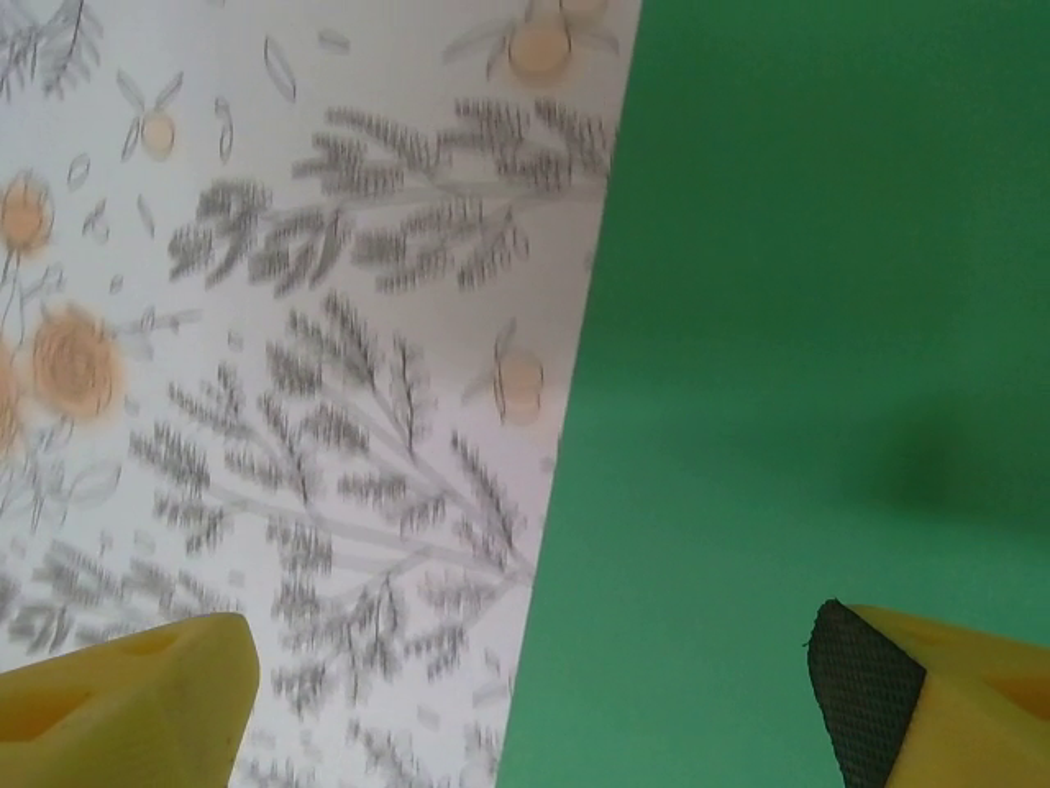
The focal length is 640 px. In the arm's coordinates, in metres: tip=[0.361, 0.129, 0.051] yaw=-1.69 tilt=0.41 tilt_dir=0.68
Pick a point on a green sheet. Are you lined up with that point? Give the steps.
Green sheet: pixel (811, 406)
Where the gripper would land: (592, 540)
Error right in the image ≈ 0.040 m
Error up in the image ≈ 0.029 m
Image right, in the arm's axes = (cos(yaw), sin(yaw)) = (cos(-1.69), sin(-1.69)) = (-0.119, -0.993)
Image up, in the arm's axes = (-sin(yaw), cos(yaw)) = (0.993, -0.119)
Move = error right × image right + error up × image up = 0.040 × (-0.119, -0.993) + 0.029 × (0.993, -0.119) = (0.024, -0.043) m
Goal = tip + move = (0.361, 0.129) + (0.024, -0.043) = (0.385, 0.086) m
Length of the move = √(0.024² + (-0.043)²) = 0.049 m
Lined up (within 0.02 m)? 0.049 ≥ 0.02, so no
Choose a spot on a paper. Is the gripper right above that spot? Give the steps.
Paper: pixel (301, 225)
Where the gripper would land: (592, 540)
Error right in the image ≈ -0.063 m
Error up in the image ≈ 0.065 m
Image right, in the arm's axes = (cos(yaw), sin(yaw)) = (cos(-1.69), sin(-1.69)) = (-0.119, -0.993)
Image up, in the arm's axes = (-sin(yaw), cos(yaw)) = (0.993, -0.119)
Move = error right × image right + error up × image up = -0.063 × (-0.119, -0.993) + 0.065 × (0.993, -0.119) = (0.072, 0.055) m
Goal = tip + move = (0.361, 0.129) + (0.072, 0.055) = (0.433, 0.184) m
Length of the move = √(0.072² + 0.055²) = 0.091 m
Lined up (within 0.02 m)? 0.091 ≥ 0.02, so no
